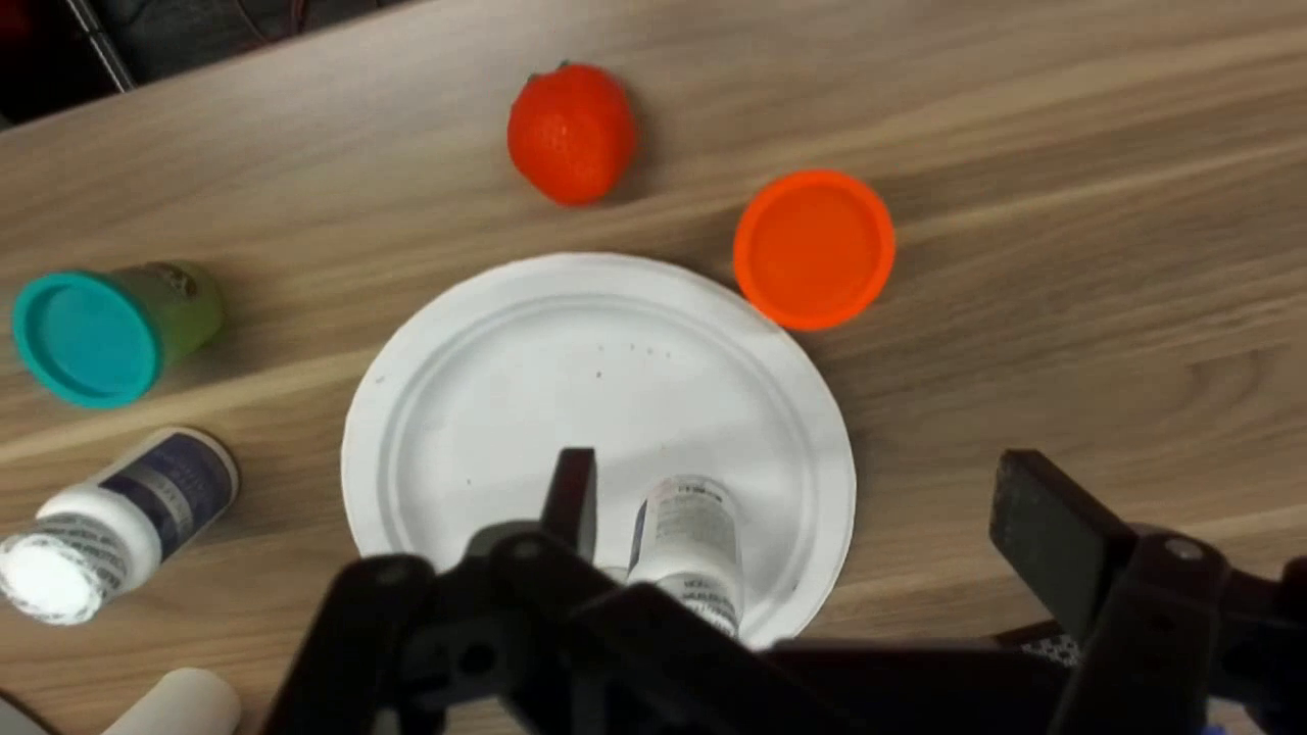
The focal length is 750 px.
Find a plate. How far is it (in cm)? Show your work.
Location: (511, 398)
Endpoints: (366, 374), (856, 490)
Size in the image = sqrt((856 - 366)^2 + (490 - 374)^2) = 504 px
Actual size ≈ 20.8 cm
Distance from the camera = focal length * actual size / size in the image = 750 * 20.8 / 504 = 31.0 cm
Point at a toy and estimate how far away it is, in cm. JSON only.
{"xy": [572, 136], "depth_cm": 24.4}
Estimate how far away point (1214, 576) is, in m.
0.109
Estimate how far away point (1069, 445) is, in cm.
31.9
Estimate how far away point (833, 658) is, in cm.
9.4
